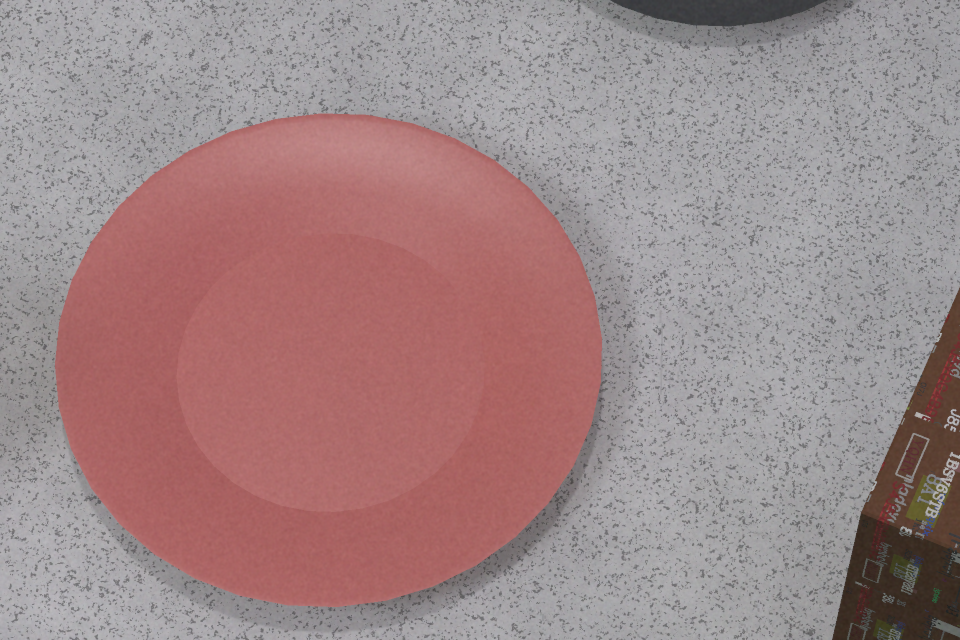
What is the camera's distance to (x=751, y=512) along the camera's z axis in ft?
4.077

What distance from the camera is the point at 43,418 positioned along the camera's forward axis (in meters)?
1.261

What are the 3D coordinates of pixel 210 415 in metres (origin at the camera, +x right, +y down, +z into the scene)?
(-0.097, 0.034, 1.257)

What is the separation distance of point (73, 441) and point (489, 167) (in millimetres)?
183

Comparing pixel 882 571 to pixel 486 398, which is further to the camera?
pixel 486 398

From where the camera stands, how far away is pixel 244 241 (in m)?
1.285

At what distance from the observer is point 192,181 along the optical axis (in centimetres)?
128.5

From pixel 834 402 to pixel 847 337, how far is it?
27 mm

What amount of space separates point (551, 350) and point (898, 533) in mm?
229

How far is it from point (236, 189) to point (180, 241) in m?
0.029

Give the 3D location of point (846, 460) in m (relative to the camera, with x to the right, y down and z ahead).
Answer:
(0.131, 0.050, 1.251)

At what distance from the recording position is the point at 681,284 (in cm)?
128.3

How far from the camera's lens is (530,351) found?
1.259 meters

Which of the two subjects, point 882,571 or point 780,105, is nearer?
point 882,571

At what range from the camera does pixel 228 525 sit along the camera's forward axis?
4.037 ft

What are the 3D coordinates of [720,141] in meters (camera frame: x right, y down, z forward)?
(0.090, -0.067, 1.309)

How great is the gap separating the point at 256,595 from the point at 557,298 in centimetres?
15.6

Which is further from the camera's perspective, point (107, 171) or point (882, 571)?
point (107, 171)

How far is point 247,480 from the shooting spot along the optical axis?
1245 millimetres

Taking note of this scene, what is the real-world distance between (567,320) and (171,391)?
0.474ft

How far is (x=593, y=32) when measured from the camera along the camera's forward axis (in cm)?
133.0
